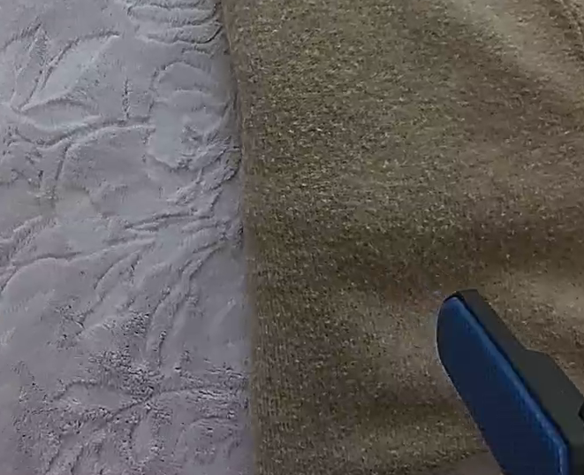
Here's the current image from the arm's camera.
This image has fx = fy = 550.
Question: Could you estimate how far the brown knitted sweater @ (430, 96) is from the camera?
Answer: Relative to the camera, the brown knitted sweater @ (430, 96) sits at a depth of 0.191 m.

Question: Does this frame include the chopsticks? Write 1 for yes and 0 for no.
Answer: 0

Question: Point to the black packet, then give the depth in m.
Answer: This photo doesn't show any black packet.

